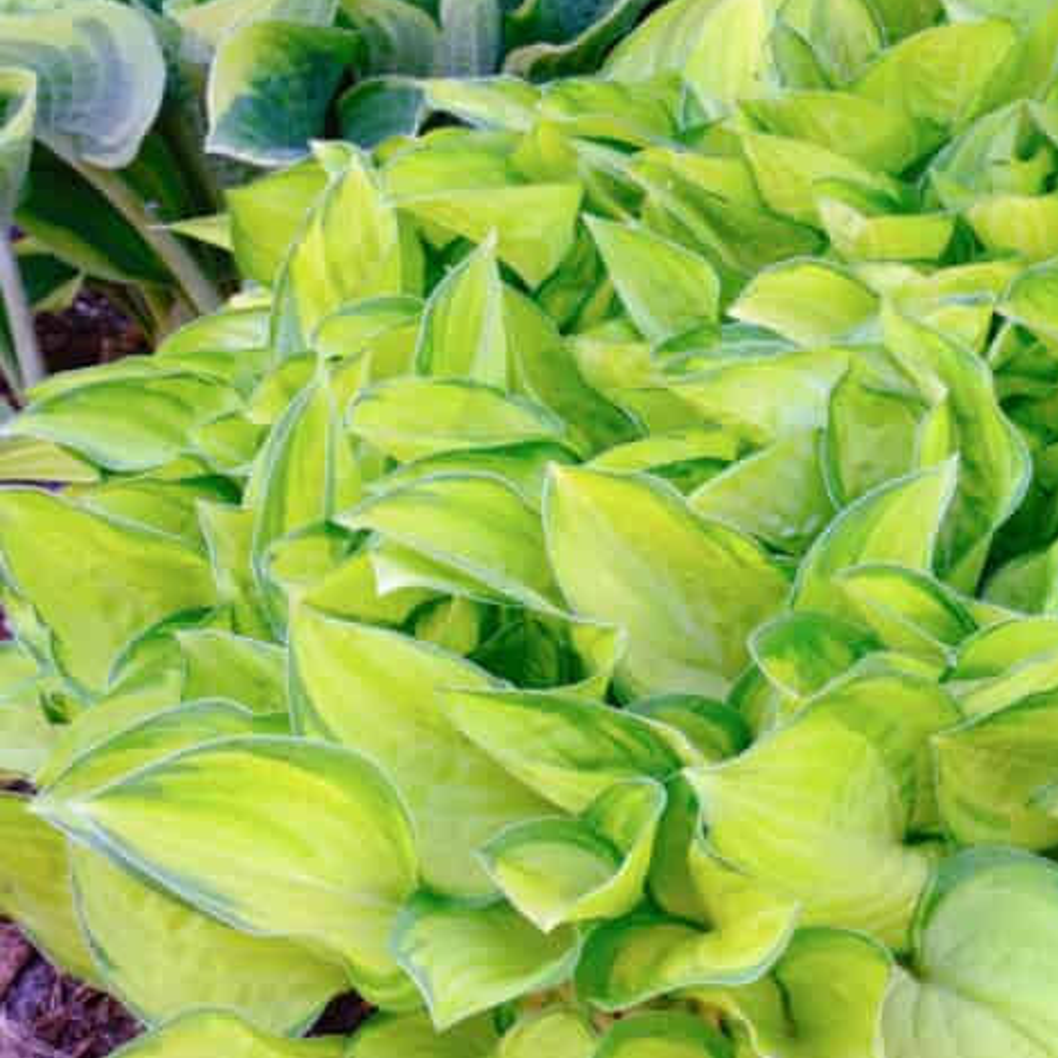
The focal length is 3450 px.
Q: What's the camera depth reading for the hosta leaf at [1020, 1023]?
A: 107 cm
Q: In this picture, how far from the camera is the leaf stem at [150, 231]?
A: 160 cm
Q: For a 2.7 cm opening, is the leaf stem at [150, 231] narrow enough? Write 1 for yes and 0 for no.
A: 1
